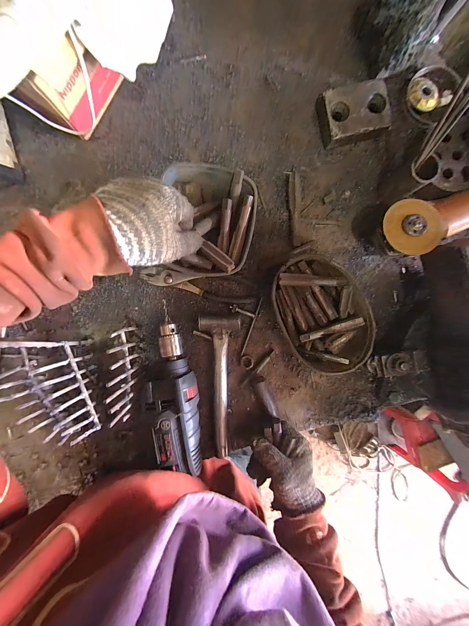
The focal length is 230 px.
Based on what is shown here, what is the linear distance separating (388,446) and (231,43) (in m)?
1.596

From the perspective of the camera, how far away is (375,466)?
124.3 cm

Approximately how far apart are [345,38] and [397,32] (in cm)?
8.3

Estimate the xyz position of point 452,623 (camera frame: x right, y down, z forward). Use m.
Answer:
(1.079, 1.533, 1.159)

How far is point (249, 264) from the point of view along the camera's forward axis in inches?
16.49

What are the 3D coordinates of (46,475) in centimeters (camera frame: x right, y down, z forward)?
(-32.1, 27.6, 40.0)

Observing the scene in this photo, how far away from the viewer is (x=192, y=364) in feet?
1.386

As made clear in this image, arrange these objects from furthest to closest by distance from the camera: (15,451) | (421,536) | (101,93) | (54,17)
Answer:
1. (421,536)
2. (15,451)
3. (101,93)
4. (54,17)

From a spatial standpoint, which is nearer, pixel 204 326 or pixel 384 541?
pixel 204 326

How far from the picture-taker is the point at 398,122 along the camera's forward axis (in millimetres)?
386

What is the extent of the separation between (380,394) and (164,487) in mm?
367

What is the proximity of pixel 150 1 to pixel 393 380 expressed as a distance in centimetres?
63.7

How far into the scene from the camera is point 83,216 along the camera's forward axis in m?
0.221

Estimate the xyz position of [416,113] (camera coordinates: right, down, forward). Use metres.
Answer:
(0.296, -0.324, 0.382)

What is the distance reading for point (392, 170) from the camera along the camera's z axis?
0.394m

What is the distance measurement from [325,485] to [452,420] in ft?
3.826

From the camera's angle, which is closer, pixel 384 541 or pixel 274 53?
pixel 274 53

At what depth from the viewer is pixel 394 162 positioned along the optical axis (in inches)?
15.62

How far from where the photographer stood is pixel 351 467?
4.123ft

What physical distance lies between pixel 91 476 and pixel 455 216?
2.361ft

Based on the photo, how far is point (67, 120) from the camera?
1.104 ft

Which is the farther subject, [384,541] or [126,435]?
[384,541]

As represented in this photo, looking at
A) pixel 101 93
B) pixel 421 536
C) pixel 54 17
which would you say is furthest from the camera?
pixel 421 536
